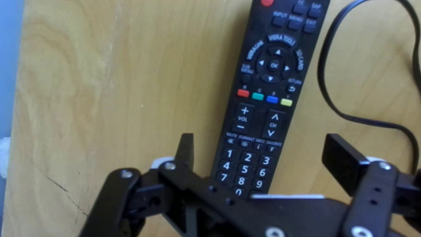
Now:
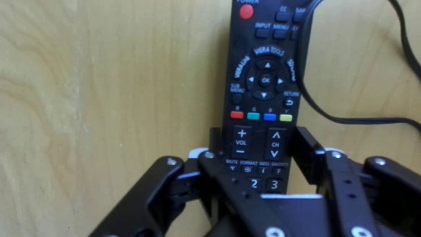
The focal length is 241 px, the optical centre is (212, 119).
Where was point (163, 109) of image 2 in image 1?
[187, 79]
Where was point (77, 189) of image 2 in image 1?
[93, 139]
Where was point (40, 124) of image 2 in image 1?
[69, 73]
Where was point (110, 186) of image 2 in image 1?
[125, 142]
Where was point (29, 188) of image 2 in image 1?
[48, 131]
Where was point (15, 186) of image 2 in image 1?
[35, 127]
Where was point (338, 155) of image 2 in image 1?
moved
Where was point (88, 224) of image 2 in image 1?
[98, 173]
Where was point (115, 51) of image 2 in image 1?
[154, 16]
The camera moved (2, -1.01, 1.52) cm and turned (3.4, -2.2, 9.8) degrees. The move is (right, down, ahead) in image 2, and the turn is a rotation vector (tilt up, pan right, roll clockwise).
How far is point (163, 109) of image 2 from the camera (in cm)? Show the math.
Match in image 1: (187, 79)
Lens distortion: small
Corrected for the turn = (187, 79) rotated by (-3.4, 2.2, -9.8) degrees = (191, 98)
Disparity in x = 191 - 163 = 28 px
Pixels from centre = 191 - 212 = -21 px
Depth = (focal length * move right - pixels from centre * move ahead) / disparity = (241 * 2 - (-21) * 1.52) / 28 = (482 - (-31.92)) / 28 = 513.92 / 28 = 18.4 cm
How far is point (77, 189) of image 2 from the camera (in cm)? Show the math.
Match in image 1: (93, 139)
Lens distortion: small
Corrected for the turn = (93, 139) rotated by (-3.4, 2.2, -9.8) degrees = (110, 172)
Disparity in x = 110 - 77 = 33 px
Pixels from centre = 110 - 212 = -102 px
Depth = (focal length * move right - pixels from centre * move ahead) / disparity = (241 * 2 - (-102) * 1.52) / 33 = (482 - (-155.04)) / 33 = 637.04 / 33 = 19.3 cm
